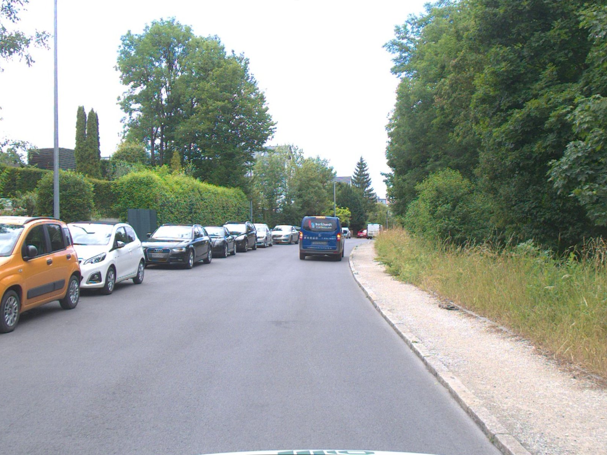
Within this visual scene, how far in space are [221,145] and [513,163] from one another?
33.0 metres

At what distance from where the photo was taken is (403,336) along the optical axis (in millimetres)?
8565

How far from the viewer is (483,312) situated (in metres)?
9.90

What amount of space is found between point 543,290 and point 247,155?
44.2 m

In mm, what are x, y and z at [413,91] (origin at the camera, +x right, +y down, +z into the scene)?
(6567, -7772, 36638)

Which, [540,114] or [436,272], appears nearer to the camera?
[436,272]

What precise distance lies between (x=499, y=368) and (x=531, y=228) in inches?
455

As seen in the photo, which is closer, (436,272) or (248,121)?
(436,272)

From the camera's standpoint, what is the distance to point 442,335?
828cm

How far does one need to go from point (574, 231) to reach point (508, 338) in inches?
377

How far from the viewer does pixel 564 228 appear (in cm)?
1647

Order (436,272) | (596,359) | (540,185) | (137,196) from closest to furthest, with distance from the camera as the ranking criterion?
(596,359)
(436,272)
(540,185)
(137,196)

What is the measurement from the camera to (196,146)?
165ft

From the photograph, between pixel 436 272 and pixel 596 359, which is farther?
pixel 436 272

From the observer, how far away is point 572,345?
657cm

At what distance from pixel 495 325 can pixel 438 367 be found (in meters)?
2.68

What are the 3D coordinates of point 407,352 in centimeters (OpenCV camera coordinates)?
(126, 145, 747)

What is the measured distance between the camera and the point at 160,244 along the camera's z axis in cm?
1965

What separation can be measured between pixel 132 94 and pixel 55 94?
33908 mm

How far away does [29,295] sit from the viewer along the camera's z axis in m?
8.90

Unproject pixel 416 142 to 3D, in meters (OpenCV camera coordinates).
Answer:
(7.21, -5.16, 39.29)

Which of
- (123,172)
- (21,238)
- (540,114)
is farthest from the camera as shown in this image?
(123,172)

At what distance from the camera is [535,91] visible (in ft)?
51.9
